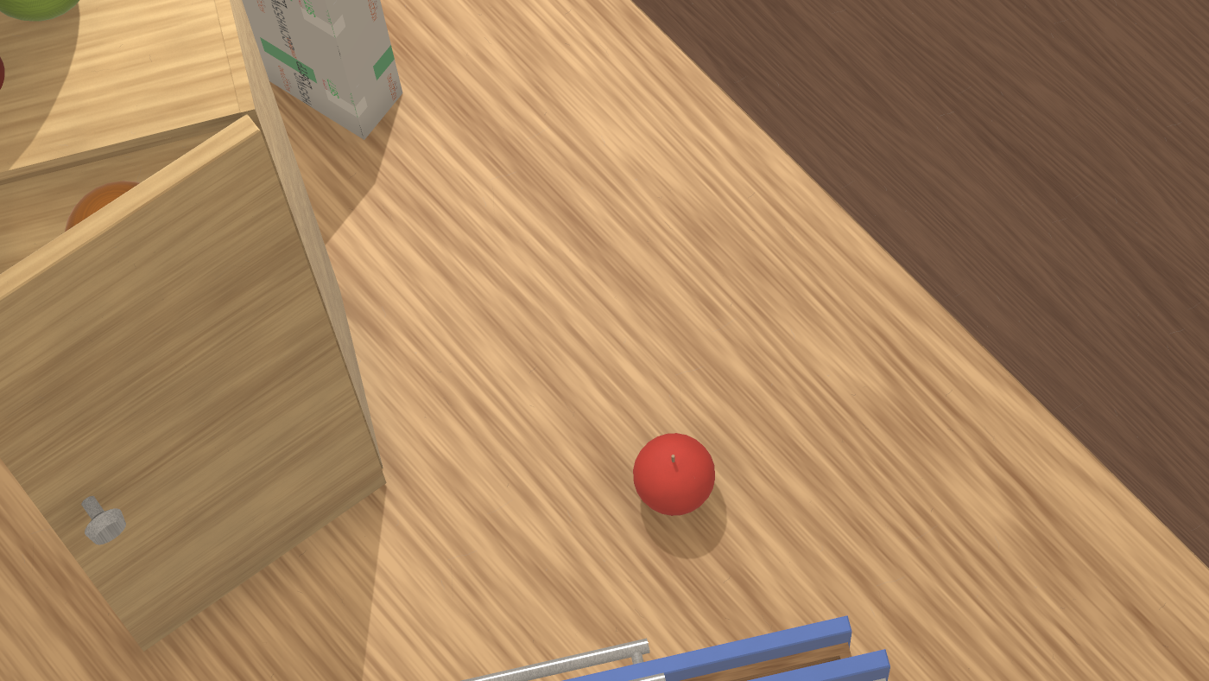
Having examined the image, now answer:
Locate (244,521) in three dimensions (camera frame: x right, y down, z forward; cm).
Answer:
(-26.4, 13.3, 185.8)

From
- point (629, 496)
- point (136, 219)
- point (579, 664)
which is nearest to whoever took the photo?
point (136, 219)

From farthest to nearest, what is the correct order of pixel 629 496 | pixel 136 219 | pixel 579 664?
pixel 629 496
pixel 579 664
pixel 136 219

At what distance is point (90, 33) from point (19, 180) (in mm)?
315

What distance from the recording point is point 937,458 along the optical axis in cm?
196.4

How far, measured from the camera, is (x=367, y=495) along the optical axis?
1969 millimetres

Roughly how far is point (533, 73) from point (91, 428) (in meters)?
0.648

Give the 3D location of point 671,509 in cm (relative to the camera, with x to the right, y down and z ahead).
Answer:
(5.1, 12.8, 192.0)

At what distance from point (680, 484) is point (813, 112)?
105.8 cm

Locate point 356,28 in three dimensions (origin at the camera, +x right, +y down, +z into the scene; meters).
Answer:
(-0.193, -0.242, 1.969)

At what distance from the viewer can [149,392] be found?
1607mm

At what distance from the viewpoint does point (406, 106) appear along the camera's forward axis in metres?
2.110

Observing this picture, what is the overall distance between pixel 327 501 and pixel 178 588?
0.434 feet

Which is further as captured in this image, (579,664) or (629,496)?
(629,496)

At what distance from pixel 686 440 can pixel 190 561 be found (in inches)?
15.05

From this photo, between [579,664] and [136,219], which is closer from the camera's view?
[136,219]

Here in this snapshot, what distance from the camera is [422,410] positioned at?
200.0cm

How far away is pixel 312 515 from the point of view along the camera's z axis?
1930 mm

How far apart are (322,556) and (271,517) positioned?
0.085 m

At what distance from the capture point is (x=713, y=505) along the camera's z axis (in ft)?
6.421

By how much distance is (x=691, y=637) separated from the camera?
6.285ft

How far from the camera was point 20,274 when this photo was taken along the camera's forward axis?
1414 mm
